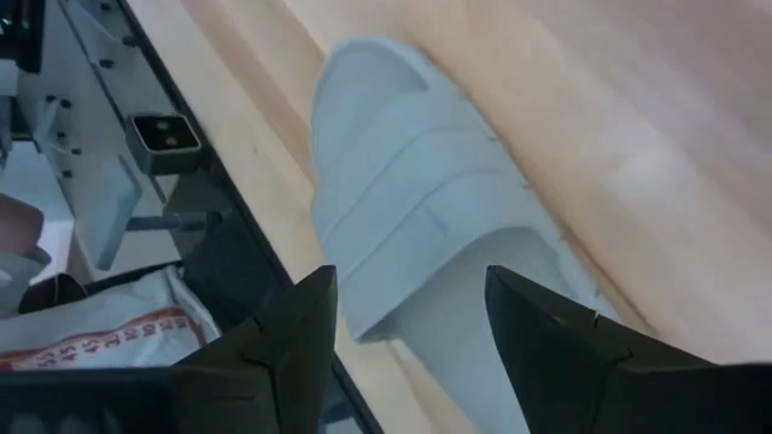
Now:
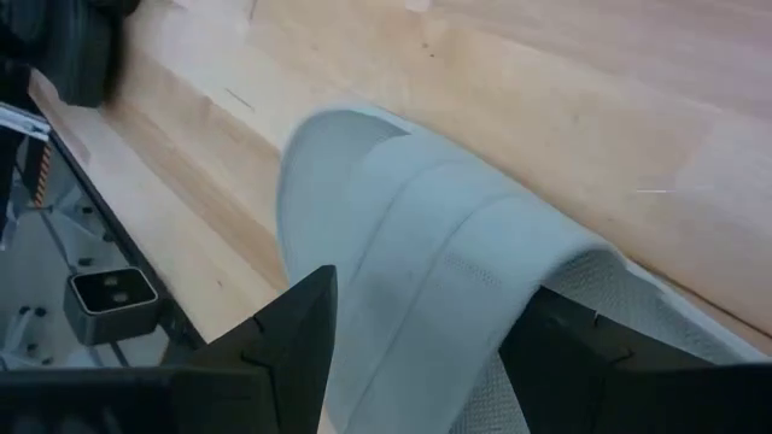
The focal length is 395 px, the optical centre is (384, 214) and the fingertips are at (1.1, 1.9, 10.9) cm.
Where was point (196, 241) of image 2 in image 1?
[235, 106]
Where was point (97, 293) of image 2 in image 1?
[153, 135]
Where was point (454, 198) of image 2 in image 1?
[441, 159]
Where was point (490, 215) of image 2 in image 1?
[464, 183]
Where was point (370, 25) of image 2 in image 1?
out of view
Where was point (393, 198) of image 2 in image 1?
[401, 149]
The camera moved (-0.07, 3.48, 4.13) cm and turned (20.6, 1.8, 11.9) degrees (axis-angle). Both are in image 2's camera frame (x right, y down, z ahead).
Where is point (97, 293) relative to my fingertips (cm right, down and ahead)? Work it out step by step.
Same point in image 1: (153, 135)
Lens distortion: small
Without the rotation = (153, 135) rotated by (-20.6, -1.8, -11.9) degrees = (136, 330)
Parallax in x = 136 - 97 = 39 px
Pixels from centre = 136 - 384 = -248 px
Depth = (focal length * move right - pixels from centre * move ahead) / parallax = (395 * (-0.07) - (-248) * 4.13) / 39 = (-27.65 - (-1024.24)) / 39 = 996.59 / 39 = 25.6 cm
Right of the camera ≈ -18.8 cm
Down from the camera ≈ 5.2 cm
From the fingertips = (right, down, depth) - fingertips = (-18.8, 5.2, 25.6) - (1.1, 1.9, 10.9) = (-19.9, 3.3, 14.7) cm
Is that point where the fingertips would close? no
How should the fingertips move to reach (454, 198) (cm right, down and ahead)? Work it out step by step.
Same point in image 1: (441, 159)
Lens distortion: small
Without the rotation = (441, 159) rotated by (-20.6, -1.8, -11.9) degrees = (431, 292)
Parallax in y = 292 - 198 = 94 px
Pixels from centre = 292 - 214 = 78 px
Depth = (focal length * move down - pixels from centre * move ahead) / parallax = (395 * 3.48 - 78 * 4.13) / 94 = (1374.6 - 322.14) / 94 = 1052.46 / 94 = 11.2 cm
Right of the camera = (x - centre x) * depth / focal length = (454 - 384) * 11.2 / 395 = 2.0 cm
Down from the camera = (y - centre y) * depth / focal length = (198 - 214) * 11.2 / 395 = -0.5 cm
From the fingertips = (right, down, depth) - fingertips = (2.0, -0.5, 11.2) - (1.1, 1.9, 10.9) = (0.9, -2.4, 0.3) cm
Is that point where the fingertips would close? no
